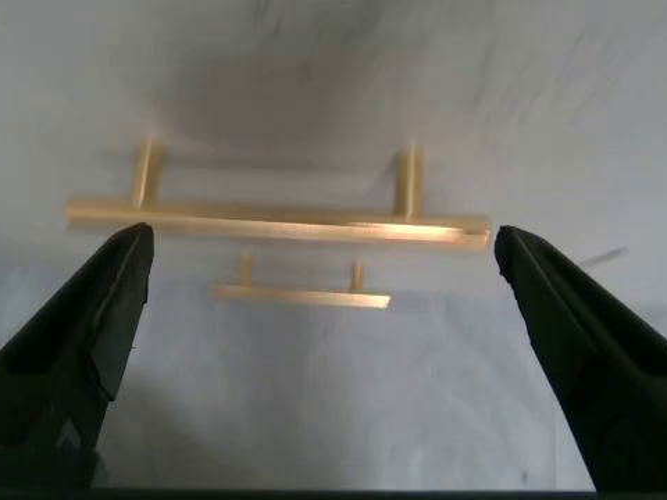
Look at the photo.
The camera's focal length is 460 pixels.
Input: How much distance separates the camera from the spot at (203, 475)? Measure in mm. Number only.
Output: 518
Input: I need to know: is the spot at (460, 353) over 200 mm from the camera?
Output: yep
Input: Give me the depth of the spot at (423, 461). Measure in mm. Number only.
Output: 517
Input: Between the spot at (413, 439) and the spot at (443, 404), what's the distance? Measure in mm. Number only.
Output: 52
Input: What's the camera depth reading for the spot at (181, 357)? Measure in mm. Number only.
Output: 541
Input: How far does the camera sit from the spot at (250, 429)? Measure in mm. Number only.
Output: 523
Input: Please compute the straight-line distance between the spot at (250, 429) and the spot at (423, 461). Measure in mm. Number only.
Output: 196
